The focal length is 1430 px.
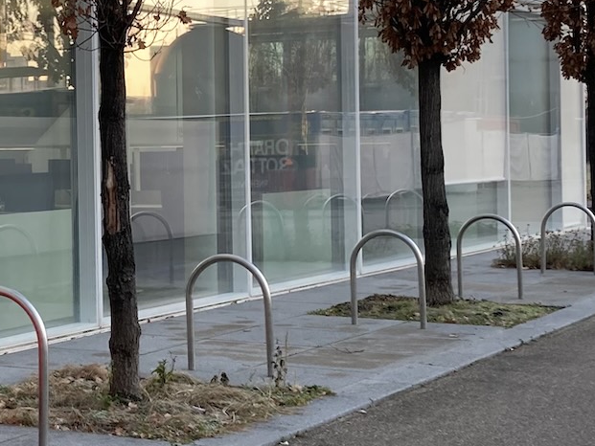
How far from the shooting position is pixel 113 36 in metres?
8.62

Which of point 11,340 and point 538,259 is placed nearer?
point 11,340

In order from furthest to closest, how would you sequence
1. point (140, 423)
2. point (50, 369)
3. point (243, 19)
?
point (243, 19) → point (50, 369) → point (140, 423)

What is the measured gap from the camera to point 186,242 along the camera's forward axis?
13.7 m

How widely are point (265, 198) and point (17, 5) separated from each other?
445 cm

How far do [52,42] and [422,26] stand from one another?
3753 millimetres

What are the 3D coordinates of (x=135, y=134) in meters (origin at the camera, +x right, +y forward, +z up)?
(-1.46, 12.81, 0.80)

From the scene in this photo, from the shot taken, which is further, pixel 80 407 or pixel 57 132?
pixel 57 132

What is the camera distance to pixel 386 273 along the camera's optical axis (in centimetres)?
1758

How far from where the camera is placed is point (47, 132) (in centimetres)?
1148

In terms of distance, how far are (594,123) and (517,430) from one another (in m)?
11.7

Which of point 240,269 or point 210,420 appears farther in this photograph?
point 240,269

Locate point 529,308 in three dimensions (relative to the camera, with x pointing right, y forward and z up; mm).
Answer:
(2092, 13674, -778)

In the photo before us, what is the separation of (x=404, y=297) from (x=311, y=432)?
5821 mm

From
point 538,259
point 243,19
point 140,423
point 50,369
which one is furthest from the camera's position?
point 538,259

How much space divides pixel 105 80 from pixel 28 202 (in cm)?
293

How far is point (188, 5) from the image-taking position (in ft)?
44.1

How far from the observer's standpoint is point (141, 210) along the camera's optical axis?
1317 centimetres

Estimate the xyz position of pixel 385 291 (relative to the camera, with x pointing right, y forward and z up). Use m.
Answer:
(0.90, 15.38, -0.71)

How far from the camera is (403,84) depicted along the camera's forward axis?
732 inches

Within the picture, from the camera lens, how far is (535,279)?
16.8 metres

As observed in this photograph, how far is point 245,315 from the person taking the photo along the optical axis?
521 inches

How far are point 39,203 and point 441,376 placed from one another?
351cm
